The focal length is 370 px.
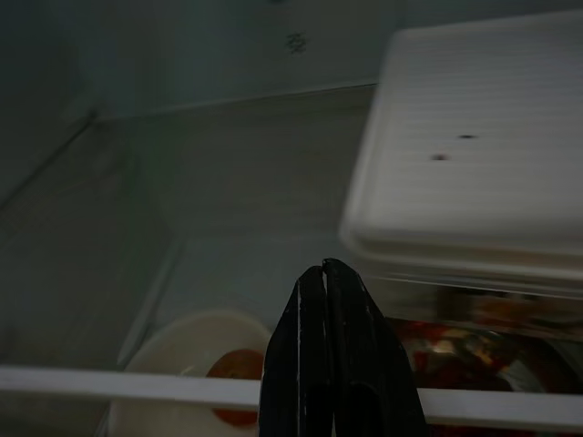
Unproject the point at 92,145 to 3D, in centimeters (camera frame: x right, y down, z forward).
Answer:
(-21.7, -7.5, 40.1)

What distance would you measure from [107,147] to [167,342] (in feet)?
0.744

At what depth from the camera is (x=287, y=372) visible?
7.0 cm

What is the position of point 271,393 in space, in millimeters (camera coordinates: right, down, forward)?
(-4, 33, 68)

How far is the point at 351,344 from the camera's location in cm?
6.9

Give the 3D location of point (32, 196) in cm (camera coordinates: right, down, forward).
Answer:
(-23.1, -1.6, 32.8)

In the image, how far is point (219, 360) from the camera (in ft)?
1.192

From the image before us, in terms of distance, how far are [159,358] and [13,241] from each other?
6.50 inches

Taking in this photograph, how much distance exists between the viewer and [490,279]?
15.9 centimetres

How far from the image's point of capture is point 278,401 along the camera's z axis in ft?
0.216

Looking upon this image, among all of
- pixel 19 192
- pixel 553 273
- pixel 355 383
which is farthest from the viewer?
pixel 19 192

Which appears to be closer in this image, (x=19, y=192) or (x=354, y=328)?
(x=354, y=328)

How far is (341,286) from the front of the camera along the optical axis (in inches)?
3.38

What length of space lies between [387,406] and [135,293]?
440mm

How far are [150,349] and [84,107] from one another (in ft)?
0.859

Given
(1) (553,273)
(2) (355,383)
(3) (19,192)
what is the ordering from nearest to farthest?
(2) (355,383) → (1) (553,273) → (3) (19,192)

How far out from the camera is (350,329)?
7.2 cm

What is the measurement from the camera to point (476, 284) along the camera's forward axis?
16.5 cm

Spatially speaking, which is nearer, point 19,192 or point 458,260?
point 458,260

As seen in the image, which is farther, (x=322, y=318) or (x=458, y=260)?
(x=458, y=260)

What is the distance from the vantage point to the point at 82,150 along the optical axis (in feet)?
1.274

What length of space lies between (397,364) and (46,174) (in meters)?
0.379
